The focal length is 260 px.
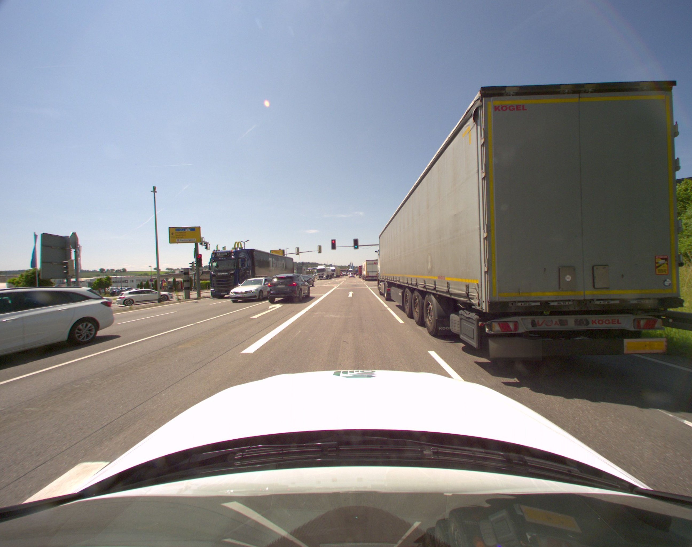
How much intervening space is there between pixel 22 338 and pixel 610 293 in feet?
32.8

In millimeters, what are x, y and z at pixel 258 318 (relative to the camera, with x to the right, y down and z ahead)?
(-3249, 1620, 9081)

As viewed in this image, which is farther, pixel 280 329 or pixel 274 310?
pixel 274 310

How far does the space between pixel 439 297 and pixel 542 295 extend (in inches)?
102

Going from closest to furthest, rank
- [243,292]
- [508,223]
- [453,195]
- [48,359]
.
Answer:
[508,223], [453,195], [48,359], [243,292]

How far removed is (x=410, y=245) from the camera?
310 inches

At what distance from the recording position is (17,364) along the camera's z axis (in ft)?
16.3

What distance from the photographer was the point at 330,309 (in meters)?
11.2

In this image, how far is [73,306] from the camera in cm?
626

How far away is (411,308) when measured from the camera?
829 cm

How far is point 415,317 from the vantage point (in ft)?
27.3

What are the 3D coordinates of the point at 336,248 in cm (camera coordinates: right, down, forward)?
(-191, -300, 3404)

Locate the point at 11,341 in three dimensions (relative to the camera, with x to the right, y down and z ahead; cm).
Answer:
(-665, 134, 507)

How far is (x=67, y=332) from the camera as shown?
19.8 feet

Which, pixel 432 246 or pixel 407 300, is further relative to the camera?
pixel 407 300

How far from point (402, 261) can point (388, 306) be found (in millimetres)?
3462

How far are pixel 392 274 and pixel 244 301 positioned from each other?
10.1m

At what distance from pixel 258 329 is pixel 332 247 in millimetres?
27133

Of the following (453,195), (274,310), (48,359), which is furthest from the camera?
(274,310)

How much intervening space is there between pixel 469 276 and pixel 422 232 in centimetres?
283

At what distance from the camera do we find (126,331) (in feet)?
26.2

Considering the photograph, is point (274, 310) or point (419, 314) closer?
point (419, 314)

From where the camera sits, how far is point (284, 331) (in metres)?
6.99
